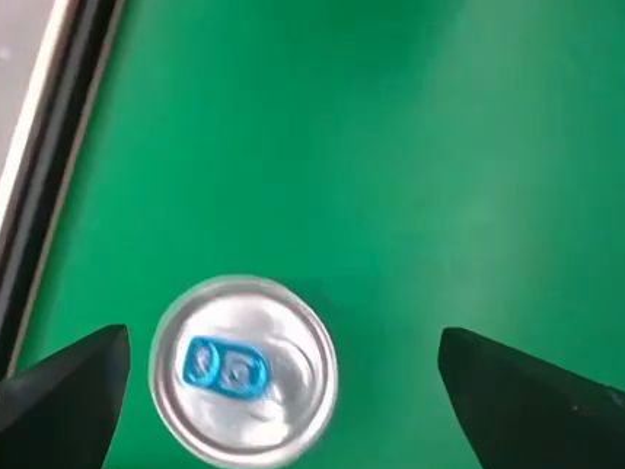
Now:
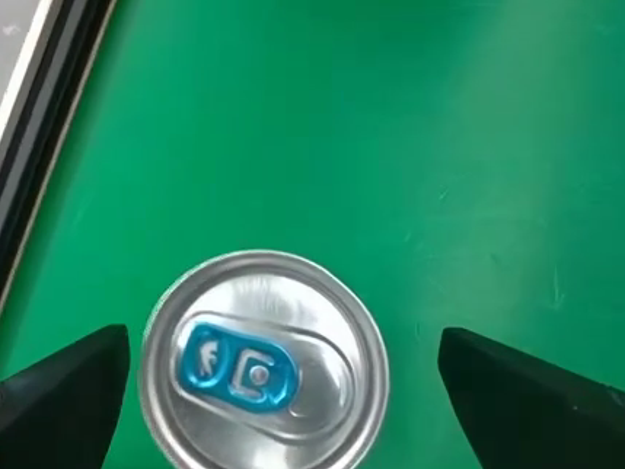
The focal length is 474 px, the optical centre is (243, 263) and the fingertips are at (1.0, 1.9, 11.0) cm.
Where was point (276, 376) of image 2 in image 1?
[254, 372]
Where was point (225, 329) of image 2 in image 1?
[214, 339]
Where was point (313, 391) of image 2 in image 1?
[284, 381]
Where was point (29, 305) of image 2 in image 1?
[51, 314]
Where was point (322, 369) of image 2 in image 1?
[290, 365]
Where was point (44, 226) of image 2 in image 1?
[60, 244]
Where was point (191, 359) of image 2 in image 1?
[191, 362]
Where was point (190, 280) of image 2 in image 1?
[187, 303]
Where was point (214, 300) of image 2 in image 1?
[206, 318]
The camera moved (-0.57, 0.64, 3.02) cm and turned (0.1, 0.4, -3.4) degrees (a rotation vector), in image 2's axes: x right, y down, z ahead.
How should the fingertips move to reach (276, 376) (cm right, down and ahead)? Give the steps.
In image 1: (254, 372)
Lens distortion: small
Without the rotation = (254, 372) rotated by (-0.1, -0.4, 3.4) degrees = (244, 373)
Shift in x = 244 − 276 = -32 px
Pixels from centre = 244 − 243 = 1 px
Depth = (focal length × move right − pixels from centre × move ahead) ÷ shift = (474 × (-0.57) − 1 × 3.02) ÷ (-32) = (-270.18 − 3.02) ÷ (-32) = -273.2 ÷ (-32) = 8.5 cm
Right of the camera = (x − centre x) × depth ÷ focal length = (276 − 243) × 8.5 ÷ 474 = 0.6 cm
Down from the camera = (y − centre y) × depth ÷ focal length = (376 − 263) × 8.5 ÷ 474 = 2.0 cm
From the fingertips = (right, down, depth) − fingertips = (0.6, 2.0, 8.5) − (1.0, 1.9, 11.0) = (-0.4, 0.1, -2.5) cm
Would closing now pinch that exact spot? yes
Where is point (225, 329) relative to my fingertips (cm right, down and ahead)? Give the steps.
In image 1: (214, 339)
Lens distortion: small
Without the rotation = (214, 339) rotated by (-0.1, -0.4, 3.4) degrees = (206, 338)
Shift in x = 206 − 225 = -19 px
Pixels from centre = 206 − 243 = -37 px
Depth = (focal length × move right − pixels from centre × move ahead) ÷ shift = (474 × (-0.57) − (-37) × 3.02) ÷ (-19) = (-270.18 − (-111.74)) ÷ (-19) = -158.44 ÷ (-19) = 8.3 cm
Right of the camera = (x − centre x) × depth ÷ focal length = (225 − 243) × 8.3 ÷ 474 = -0.3 cm
Down from the camera = (y − centre y) × depth ÷ focal length = (329 − 263) × 8.3 ÷ 474 = 1.2 cm
From the fingertips = (right, down, depth) − fingertips = (-0.3, 1.2, 8.3) − (1.0, 1.9, 11.0) = (-1.3, -0.7, -2.7) cm
Would closing now pinch that exact spot? maybe
